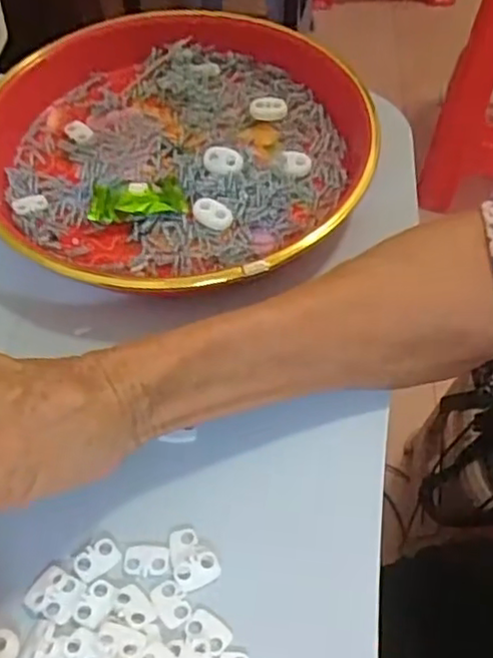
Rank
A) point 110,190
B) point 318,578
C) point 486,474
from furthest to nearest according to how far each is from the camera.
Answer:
point 486,474, point 110,190, point 318,578

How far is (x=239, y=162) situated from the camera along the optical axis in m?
0.388

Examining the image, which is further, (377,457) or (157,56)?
(157,56)

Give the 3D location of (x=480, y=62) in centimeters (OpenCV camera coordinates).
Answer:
(43.9, -48.8, 130.7)

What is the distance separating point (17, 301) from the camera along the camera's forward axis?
1.154 ft

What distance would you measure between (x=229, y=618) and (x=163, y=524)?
4.9cm

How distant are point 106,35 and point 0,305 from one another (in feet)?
0.644

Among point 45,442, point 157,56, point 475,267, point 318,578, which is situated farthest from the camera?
point 157,56

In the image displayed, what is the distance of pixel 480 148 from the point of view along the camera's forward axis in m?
1.366

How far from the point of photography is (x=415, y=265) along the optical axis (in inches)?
11.47

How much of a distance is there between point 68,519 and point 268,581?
8.8 cm

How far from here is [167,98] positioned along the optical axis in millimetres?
440

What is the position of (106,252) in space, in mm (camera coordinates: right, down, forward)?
(-74, -39, 366)

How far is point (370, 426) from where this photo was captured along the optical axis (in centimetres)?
30.1

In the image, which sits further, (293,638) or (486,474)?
(486,474)

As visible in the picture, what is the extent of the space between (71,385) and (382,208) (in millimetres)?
235

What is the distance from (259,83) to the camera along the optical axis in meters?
0.444

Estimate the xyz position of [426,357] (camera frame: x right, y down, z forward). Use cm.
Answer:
(8.0, 1.4, 29.5)

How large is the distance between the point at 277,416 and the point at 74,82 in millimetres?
276

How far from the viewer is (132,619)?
24.8 centimetres

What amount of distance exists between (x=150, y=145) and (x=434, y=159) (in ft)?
3.645

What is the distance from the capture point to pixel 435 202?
145.3cm

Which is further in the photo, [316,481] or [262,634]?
[316,481]
